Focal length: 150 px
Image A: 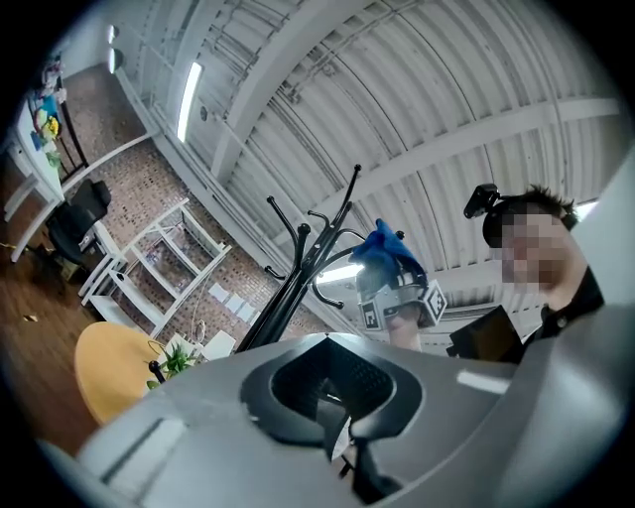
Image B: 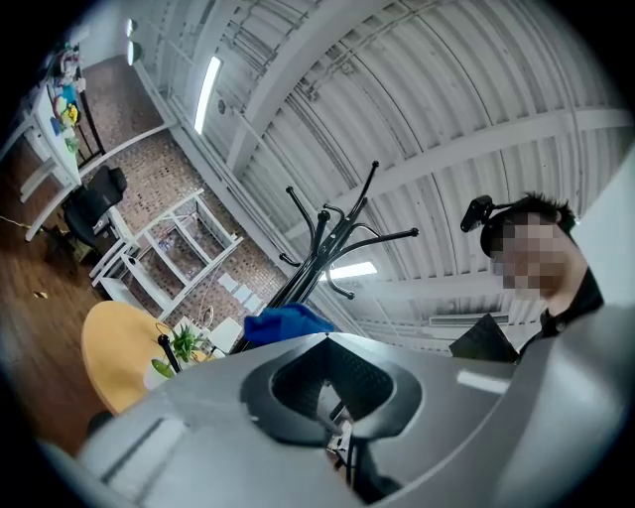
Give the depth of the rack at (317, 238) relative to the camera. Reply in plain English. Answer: From where the picture was taken, the rack at (317, 238) is about 0.27 meters away.
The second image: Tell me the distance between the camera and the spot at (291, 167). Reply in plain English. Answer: In camera coordinates, the spot at (291, 167) has a depth of 2.01 meters.
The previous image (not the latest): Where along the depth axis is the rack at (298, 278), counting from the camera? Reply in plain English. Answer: Measured from the camera, the rack at (298, 278) is 0.31 meters away.
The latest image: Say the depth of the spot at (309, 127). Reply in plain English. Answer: The range from the camera to the spot at (309, 127) is 1.48 meters.
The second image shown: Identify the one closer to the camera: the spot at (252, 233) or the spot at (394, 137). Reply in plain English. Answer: Checking the spot at (252, 233) against the spot at (394, 137), the one with less depth is the spot at (394, 137).
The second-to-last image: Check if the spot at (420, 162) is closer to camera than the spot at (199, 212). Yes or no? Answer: yes
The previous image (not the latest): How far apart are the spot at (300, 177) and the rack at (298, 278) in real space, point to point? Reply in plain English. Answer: The spot at (300, 177) and the rack at (298, 278) are 2.02 meters apart.
